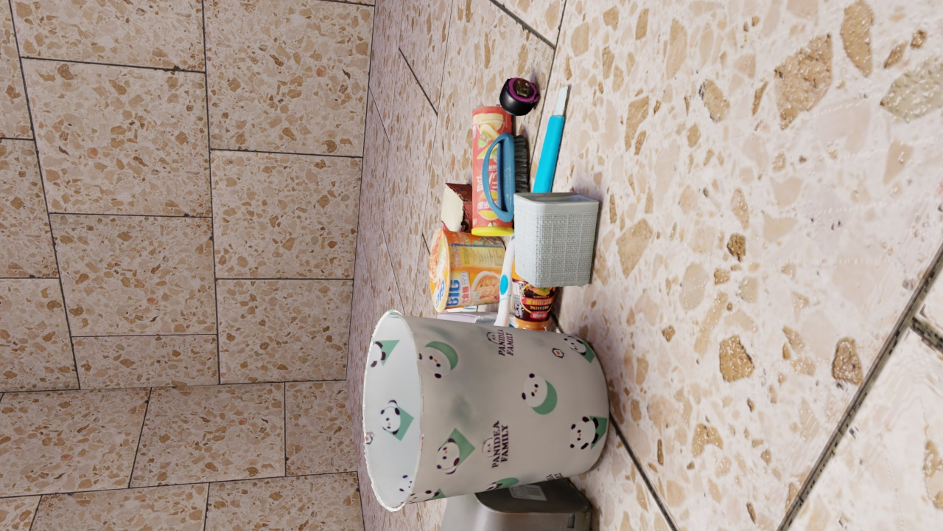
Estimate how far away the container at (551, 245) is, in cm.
87.3
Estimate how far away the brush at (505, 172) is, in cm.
107.9
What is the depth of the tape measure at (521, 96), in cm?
104.1
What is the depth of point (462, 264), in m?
1.152
